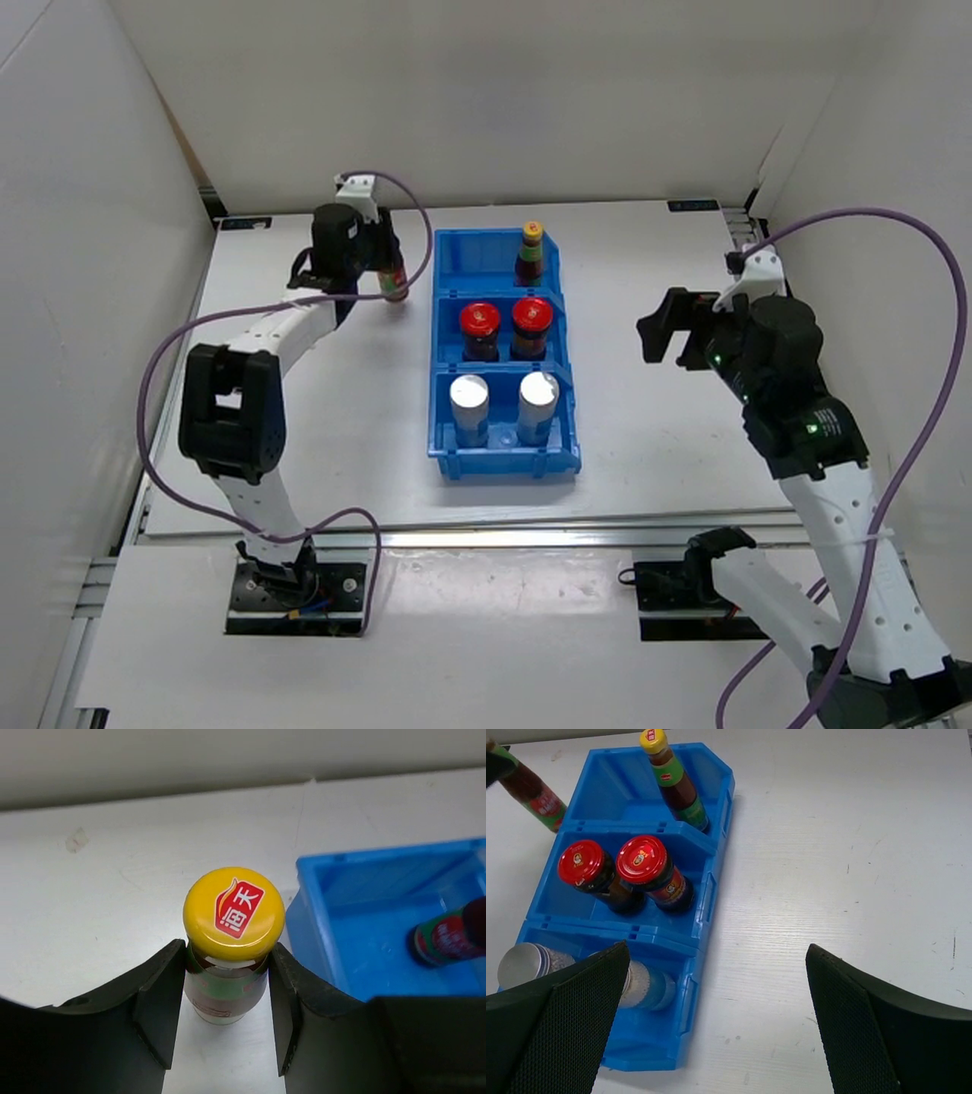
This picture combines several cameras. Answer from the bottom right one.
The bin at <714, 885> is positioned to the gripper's left.
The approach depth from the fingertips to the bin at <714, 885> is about 245 mm.
